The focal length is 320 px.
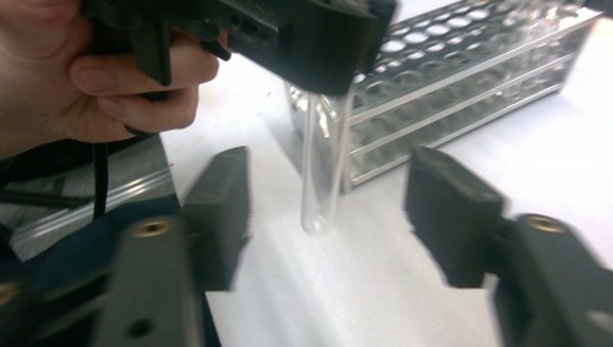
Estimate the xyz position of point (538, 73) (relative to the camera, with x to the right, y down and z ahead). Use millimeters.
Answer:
(201, -87, 270)

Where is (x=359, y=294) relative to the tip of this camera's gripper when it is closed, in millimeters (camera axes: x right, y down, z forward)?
(24, 69, 83)

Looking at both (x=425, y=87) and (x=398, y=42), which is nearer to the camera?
(x=425, y=87)

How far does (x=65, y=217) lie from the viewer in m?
1.183

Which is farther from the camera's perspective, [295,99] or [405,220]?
[295,99]

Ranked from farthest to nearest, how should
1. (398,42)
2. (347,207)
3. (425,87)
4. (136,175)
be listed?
(136,175) > (398,42) > (347,207) > (425,87)

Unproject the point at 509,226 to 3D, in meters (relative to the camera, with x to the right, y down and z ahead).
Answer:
(0.048, 0.013, 0.074)

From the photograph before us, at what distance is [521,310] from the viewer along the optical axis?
0.062 m

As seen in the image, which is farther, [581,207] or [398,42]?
[398,42]

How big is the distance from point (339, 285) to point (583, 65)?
35.2 cm

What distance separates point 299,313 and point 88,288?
148mm

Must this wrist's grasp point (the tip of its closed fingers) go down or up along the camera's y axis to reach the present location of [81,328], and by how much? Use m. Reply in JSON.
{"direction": "down", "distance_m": 0.023}

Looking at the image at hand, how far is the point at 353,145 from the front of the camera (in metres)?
0.229

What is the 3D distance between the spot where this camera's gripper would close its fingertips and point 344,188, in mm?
135

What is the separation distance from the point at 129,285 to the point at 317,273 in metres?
0.165

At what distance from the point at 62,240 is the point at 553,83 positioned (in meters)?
0.493

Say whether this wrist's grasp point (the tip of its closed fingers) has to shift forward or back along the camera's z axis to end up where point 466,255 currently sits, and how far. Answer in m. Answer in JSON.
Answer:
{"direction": "back", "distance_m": 0.033}

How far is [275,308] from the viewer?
19.6 centimetres

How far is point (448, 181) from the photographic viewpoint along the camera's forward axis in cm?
8.3

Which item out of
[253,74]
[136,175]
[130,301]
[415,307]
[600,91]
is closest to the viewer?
[130,301]

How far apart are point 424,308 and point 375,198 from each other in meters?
0.087

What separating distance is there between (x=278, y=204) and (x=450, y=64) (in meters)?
0.168

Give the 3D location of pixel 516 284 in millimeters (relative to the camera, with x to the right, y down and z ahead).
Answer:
(44, 23, 65)

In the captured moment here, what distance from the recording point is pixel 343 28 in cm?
7.4

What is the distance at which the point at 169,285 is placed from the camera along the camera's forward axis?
56 millimetres

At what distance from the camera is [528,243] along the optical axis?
6.4 cm

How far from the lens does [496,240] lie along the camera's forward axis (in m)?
0.075
